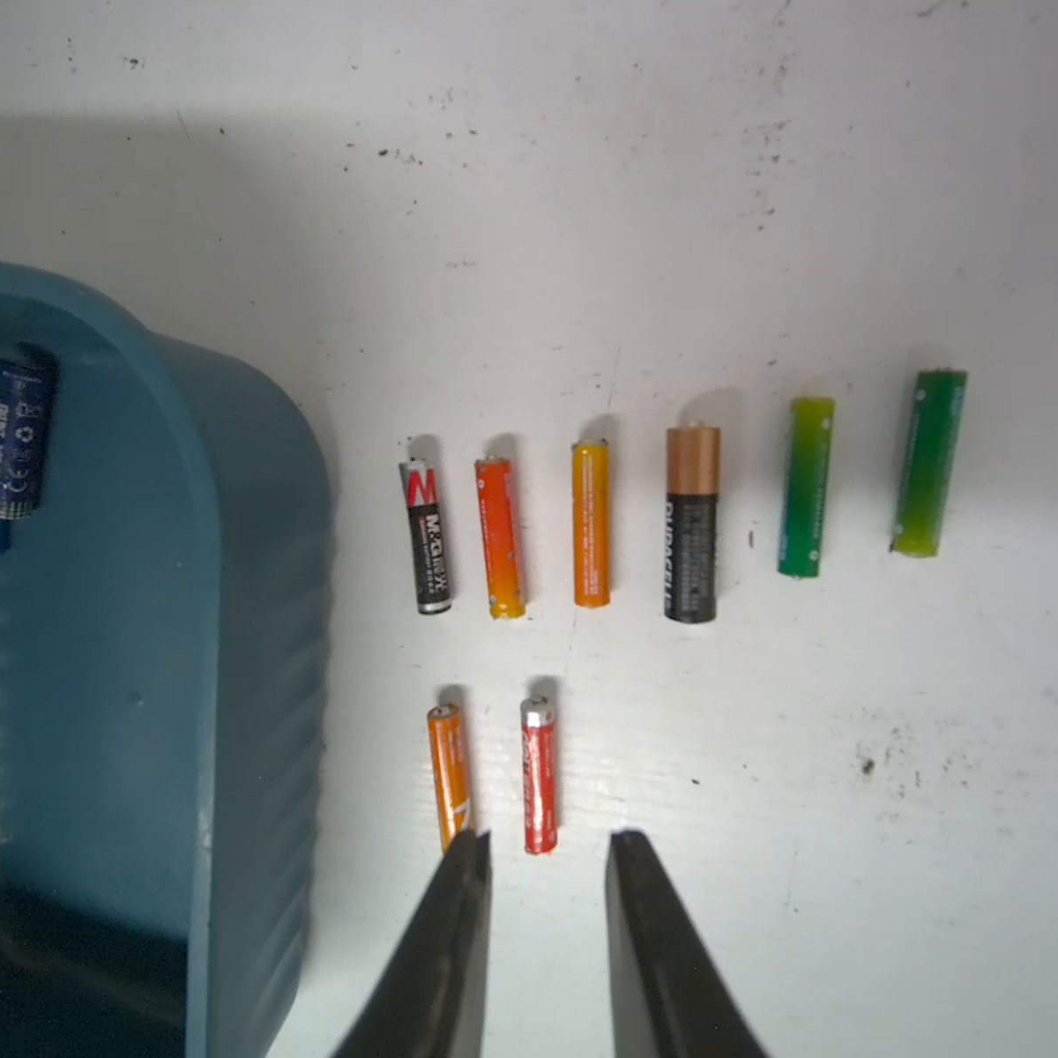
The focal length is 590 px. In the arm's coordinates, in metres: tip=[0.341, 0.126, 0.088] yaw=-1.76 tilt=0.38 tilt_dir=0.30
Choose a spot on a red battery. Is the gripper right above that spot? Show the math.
Red battery: pixel (534, 711)
Going straight down, the gripper lands at: (585, 675)
Offset right in the picture ≈ -0.014 m
Offset up in the picture ≈ -0.008 m
Picture right, in the arm's axes = (cos(yaw), sin(yaw)) = (cos(-1.76), sin(-1.76)) = (-0.188, -0.982)
Picture up, in the arm's axes = (-sin(yaw), cos(yaw)) = (0.982, -0.188)
Move = offset right × picture right + offset up × picture up = -0.014 × (-0.188, -0.982) + (-0.008) × (0.982, -0.188) = (-0.005, 0.015) m
Goal = tip + move = (0.341, 0.126) + (-0.005, 0.015) = (0.336, 0.141) m
Length of the move = √((-0.005)² + 0.015²) = 0.016 m
Lined up (within 0.02 m)? 0.016 < 0.02, so yes
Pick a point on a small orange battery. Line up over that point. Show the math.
Small orange battery: pixel (493, 472)
Going straight down, the gripper lands at: (585, 675)
Offset right in the picture ≈ -0.025 m
Offset up in the picture ≈ 0.056 m
Picture right, in the arm's axes = (cos(yaw), sin(yaw)) = (cos(-1.76), sin(-1.76)) = (-0.188, -0.982)
Picture up, in the arm's axes = (-sin(yaw), cos(yaw)) = (0.982, -0.188)
Move = offset right × picture right + offset up × picture up = -0.025 × (-0.188, -0.982) + 0.056 × (0.982, -0.188) = (0.060, 0.014) m
Goal = tip + move = (0.341, 0.126) + (0.060, 0.014) = (0.401, 0.140) m
Length of the move = √(0.060² + 0.014²) = 0.062 m
Lined up to begin with (within 0.02 m)? 0.062 ≥ 0.02, so no
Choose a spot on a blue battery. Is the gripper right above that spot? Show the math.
Blue battery: pixel (23, 380)
Going straight down, the gripper lands at: (585, 675)
Offset right in the picture ≈ -0.175 m
Offset up in the picture ≈ 0.080 m
Picture right, in the arm's axes = (cos(yaw), sin(yaw)) = (cos(-1.76), sin(-1.76)) = (-0.188, -0.982)
Picture up, in the arm's axes = (-sin(yaw), cos(yaw)) = (0.982, -0.188)
Move = offset right × picture right + offset up × picture up = -0.175 × (-0.188, -0.982) + 0.080 × (0.982, -0.188) = (0.111, 0.157) m
Goal = tip + move = (0.341, 0.126) + (0.111, 0.157) = (0.452, 0.283) m
Length of the move = √(0.111² + 0.157²) = 0.192 m
Lined up (within 0.02 m)? 0.192 ≥ 0.02, so no
